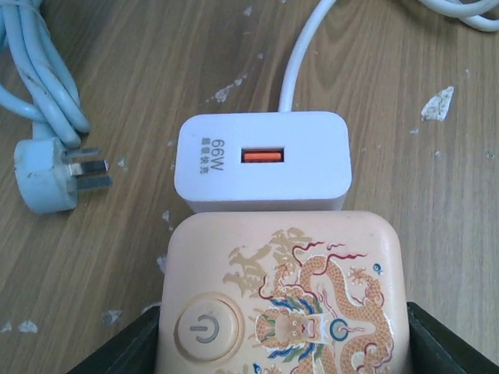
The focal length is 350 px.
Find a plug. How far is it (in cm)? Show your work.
Position in the image: (51, 180)
Edges: (57, 138), (68, 210)
Apparent span = √((68 - 57)² + (210 - 138)²) = 73 px
Real span ≈ 3.5 cm
Distance from the camera = focal length × real span / apparent span = 350 × 3.5 / 73 = 16.8 cm
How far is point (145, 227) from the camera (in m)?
0.18
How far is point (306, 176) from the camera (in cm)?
9.9
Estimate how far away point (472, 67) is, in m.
0.21
